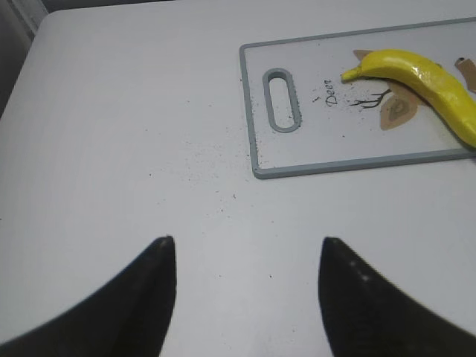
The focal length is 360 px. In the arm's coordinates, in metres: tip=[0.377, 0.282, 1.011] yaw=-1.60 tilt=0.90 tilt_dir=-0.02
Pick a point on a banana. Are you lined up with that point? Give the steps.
Banana: pixel (407, 67)
Going straight down, the gripper lands at: (245, 343)
Error right in the picture ≈ 0.194 m
Error up in the picture ≈ 0.299 m
Picture right, in the arm's axes = (cos(yaw), sin(yaw)) = (cos(-1.60), sin(-1.60)) = (-0.029, -1.000)
Picture up, in the arm's axes = (-sin(yaw), cos(yaw)) = (1.000, -0.029)
Move = error right × picture right + error up × picture up = 0.194 × (-0.029, -1.000) + 0.299 × (1.000, -0.029) = (0.293, -0.203) m
Goal = tip + move = (0.377, 0.282) + (0.293, -0.203) = (0.670, 0.079) m
Length of the move = √(0.293² + (-0.203)²) = 0.356 m
Lined up (within 0.02 m)? 0.356 ≥ 0.02, so no
